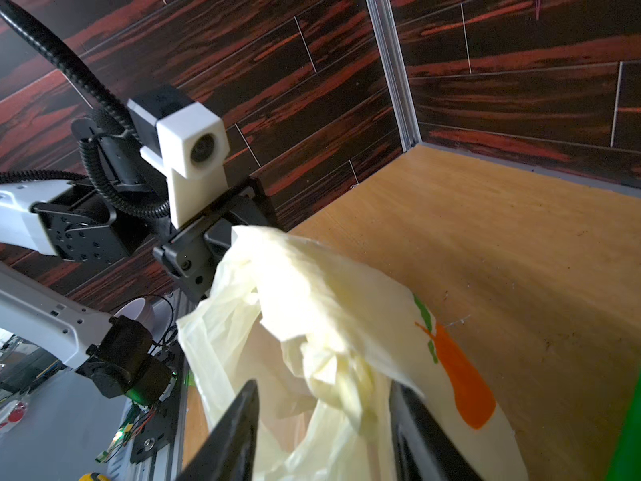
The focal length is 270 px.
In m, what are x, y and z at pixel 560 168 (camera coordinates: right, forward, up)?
(0.417, 0.466, 0.117)

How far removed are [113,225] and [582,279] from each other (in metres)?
0.500

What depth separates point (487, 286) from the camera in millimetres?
362

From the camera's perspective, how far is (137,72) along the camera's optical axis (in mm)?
540

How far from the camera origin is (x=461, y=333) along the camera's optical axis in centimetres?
33.4

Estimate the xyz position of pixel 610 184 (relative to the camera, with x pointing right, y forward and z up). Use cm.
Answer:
(43.4, 40.0, 7.9)

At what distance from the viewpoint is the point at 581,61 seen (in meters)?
0.356

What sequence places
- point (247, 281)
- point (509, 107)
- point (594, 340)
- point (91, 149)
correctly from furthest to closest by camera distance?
point (509, 107), point (594, 340), point (91, 149), point (247, 281)

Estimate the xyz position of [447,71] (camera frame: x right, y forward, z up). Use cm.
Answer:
(26.9, 56.3, 33.3)

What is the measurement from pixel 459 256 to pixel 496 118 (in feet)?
0.975

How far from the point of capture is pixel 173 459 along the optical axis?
0.386 metres

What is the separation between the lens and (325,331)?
0.311 feet

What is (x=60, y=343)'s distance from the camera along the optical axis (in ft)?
1.199

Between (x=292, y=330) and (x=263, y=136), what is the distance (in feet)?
2.114

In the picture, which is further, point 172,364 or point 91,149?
point 172,364

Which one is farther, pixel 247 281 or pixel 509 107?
pixel 509 107

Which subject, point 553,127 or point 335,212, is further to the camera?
point 335,212

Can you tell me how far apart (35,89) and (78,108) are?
0.064 m

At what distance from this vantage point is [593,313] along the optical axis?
0.943ft

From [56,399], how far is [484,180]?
1.015 m

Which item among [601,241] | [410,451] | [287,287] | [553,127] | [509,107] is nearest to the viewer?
[410,451]

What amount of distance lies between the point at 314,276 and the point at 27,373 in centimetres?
100.2

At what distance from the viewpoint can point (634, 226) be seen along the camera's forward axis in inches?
13.08
